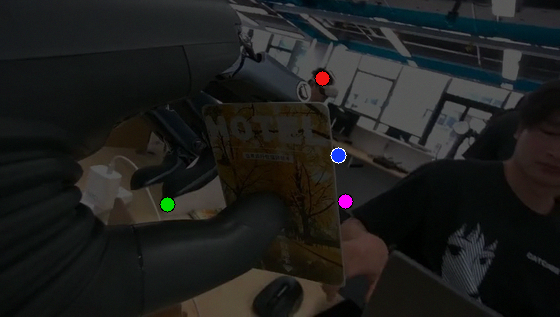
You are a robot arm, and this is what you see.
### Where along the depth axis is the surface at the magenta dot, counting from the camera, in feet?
10.4

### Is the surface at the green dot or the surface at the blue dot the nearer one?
surface at the green dot

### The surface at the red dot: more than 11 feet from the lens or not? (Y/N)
N

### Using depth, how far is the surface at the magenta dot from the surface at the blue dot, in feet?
1.7

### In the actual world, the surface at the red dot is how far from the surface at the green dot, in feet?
5.7

